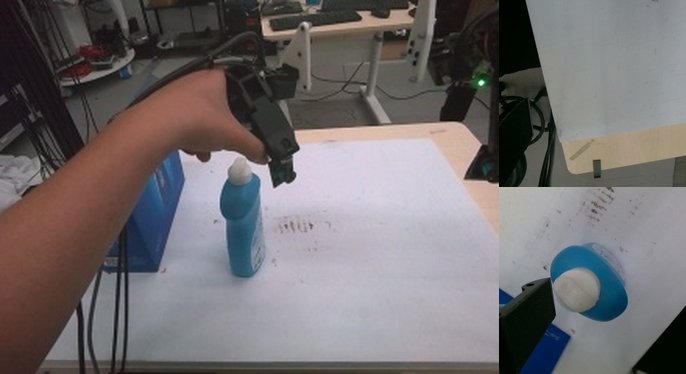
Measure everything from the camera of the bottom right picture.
How far does the spot at pixel <601, 199> lie from the point of view of this shot (centimeters)?
Answer:
28.7 cm.
Measure how far the bottle at <604, 300> and the spot at pixel <601, 199> are from each other. (Unit: centimeters)
Answer:
20.9 cm.
Please tell me the depth of the bottle at <604, 300> as seen from the camera. (Unit: centimeters)
Answer:
14.7 cm.
Say whether the spot at pixel <581, 257> sits closer to the lens than the spot at pixel <581, 340> does. Reply YES or NO.
Answer:
YES.
distance camera the spot at pixel <506, 263>
(Unit: centimeters)
Answer:
33.9 cm.
Judging from the image, how far is the spot at pixel <506, 263> from the spot at pixel <581, 257> (centimeters)?
Answer:
24.4 cm.
What's the range from the camera to the spot at pixel <620, 223> (centimeters)?
Answer:
29.0 cm.
Is the spot at pixel <627, 366> more than 18 cm from where the picture was taken? Reply YES or NO.
Answer:
YES.
